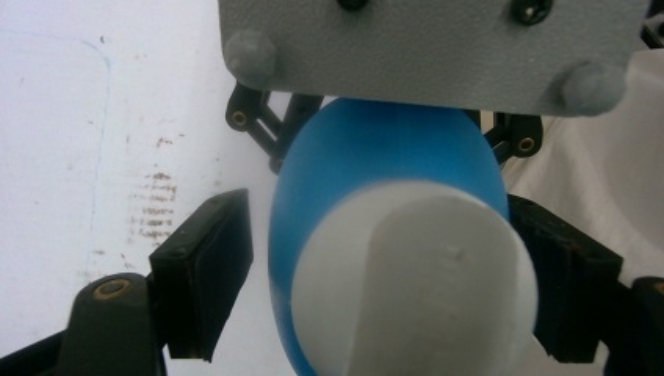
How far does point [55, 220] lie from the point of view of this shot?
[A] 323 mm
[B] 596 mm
[A] 323 mm
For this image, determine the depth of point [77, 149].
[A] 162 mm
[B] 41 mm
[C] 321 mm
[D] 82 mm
[C] 321 mm
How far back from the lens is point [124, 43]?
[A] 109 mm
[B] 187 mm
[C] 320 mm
[C] 320 mm
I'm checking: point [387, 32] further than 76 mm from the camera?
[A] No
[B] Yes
[A] No
